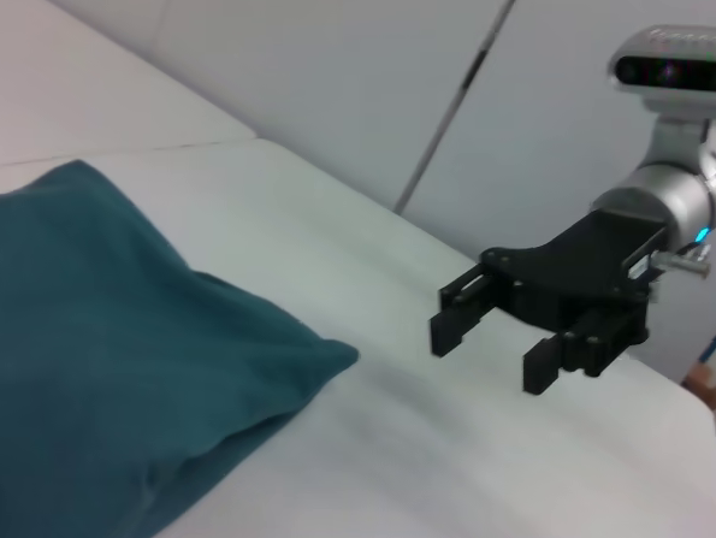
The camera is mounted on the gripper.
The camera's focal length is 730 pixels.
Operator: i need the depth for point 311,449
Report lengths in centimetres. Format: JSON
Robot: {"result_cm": 39.7}
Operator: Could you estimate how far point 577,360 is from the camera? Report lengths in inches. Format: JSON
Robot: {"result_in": 13.5}
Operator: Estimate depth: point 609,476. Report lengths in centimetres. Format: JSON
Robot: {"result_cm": 52.7}
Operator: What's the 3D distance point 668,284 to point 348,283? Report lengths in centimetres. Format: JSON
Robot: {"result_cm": 36.7}
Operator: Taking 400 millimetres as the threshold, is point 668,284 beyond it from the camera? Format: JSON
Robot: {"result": true}
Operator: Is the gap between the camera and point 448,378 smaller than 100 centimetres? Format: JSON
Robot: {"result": true}
